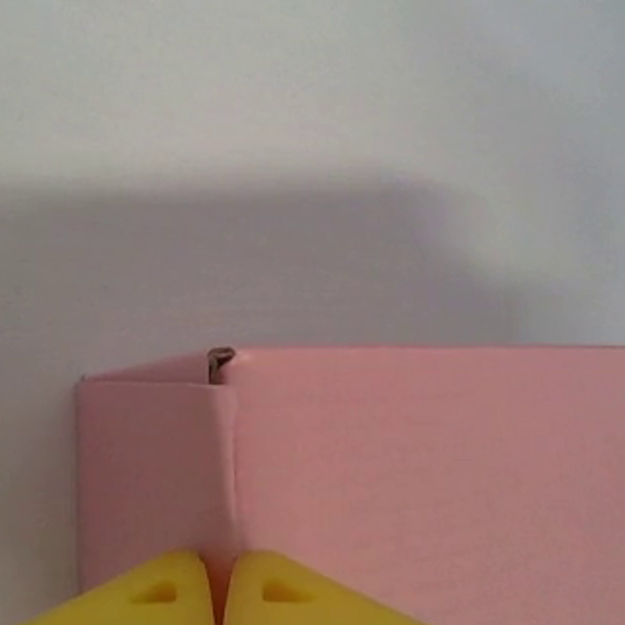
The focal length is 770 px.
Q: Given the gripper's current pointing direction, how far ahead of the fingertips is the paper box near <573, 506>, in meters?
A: 0.04 meters.
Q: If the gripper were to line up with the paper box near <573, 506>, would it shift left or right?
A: Right.
